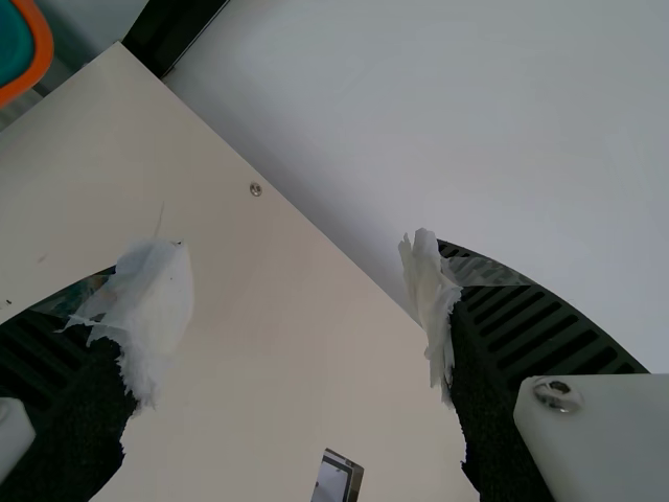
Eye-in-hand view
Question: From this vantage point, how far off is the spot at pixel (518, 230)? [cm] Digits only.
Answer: 43.9

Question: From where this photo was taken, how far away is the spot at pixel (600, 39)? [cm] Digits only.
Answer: 29.1

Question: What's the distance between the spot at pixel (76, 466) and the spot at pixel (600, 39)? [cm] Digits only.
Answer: 37.4

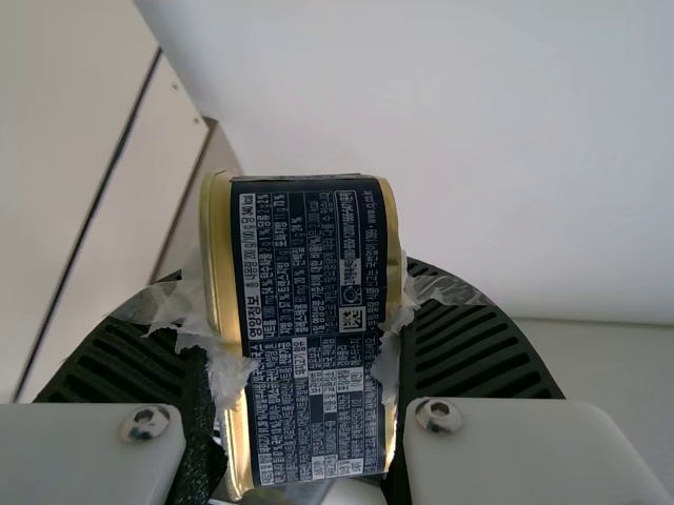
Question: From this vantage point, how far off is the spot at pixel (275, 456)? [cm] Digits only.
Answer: 10.7

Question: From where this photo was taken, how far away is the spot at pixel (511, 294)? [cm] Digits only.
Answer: 125.7

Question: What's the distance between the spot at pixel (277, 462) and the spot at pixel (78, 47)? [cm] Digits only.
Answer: 56.9

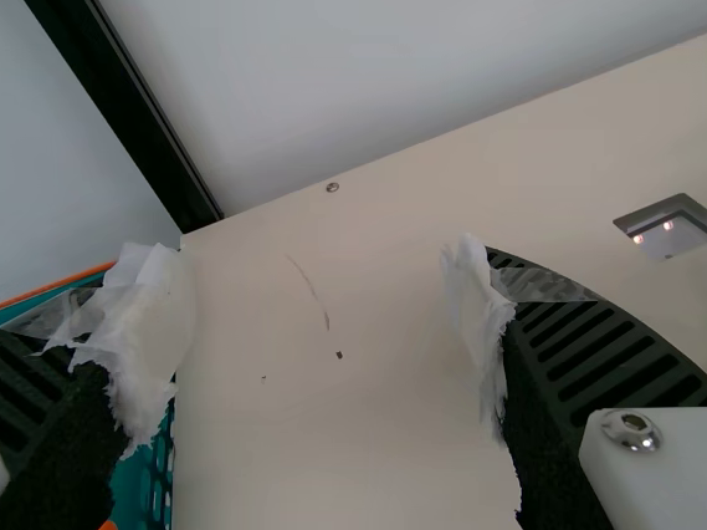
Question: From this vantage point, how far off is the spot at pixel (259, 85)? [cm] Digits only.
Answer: 47.2

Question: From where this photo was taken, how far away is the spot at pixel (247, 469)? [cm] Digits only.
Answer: 30.8

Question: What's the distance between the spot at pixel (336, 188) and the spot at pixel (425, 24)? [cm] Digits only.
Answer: 18.6

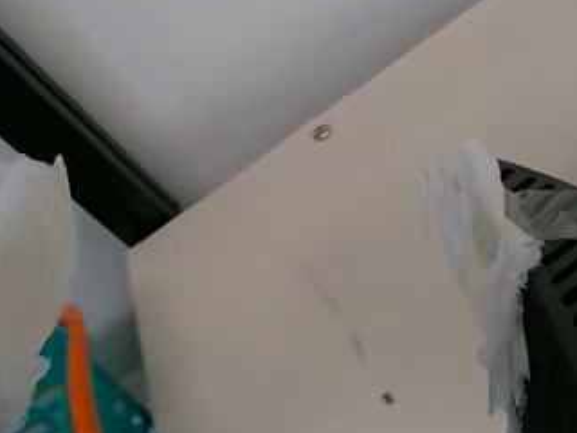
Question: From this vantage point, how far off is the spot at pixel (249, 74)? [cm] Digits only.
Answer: 50.6

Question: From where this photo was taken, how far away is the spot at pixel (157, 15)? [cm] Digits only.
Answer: 46.5

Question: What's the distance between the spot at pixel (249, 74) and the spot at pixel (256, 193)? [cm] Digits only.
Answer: 9.6

